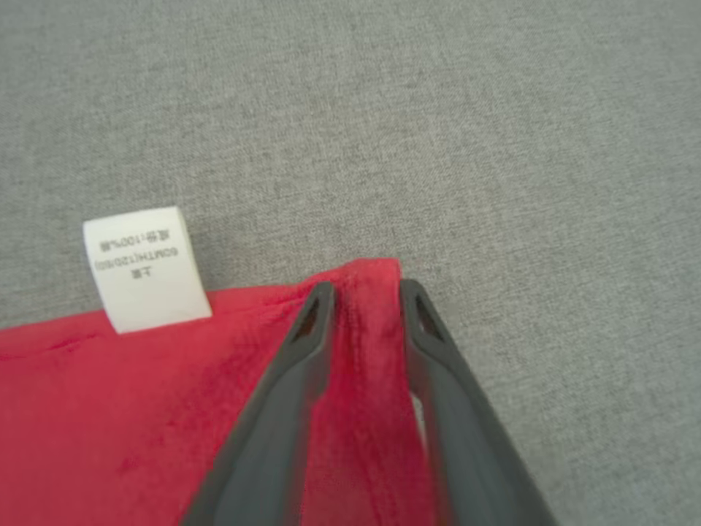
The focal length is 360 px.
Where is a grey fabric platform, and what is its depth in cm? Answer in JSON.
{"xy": [526, 145], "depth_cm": 13.6}
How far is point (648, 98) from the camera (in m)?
0.149
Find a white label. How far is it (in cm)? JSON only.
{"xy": [137, 243], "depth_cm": 8.9}
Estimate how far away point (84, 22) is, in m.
0.139
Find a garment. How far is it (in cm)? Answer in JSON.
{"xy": [63, 418], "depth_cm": 9.6}
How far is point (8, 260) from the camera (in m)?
0.110
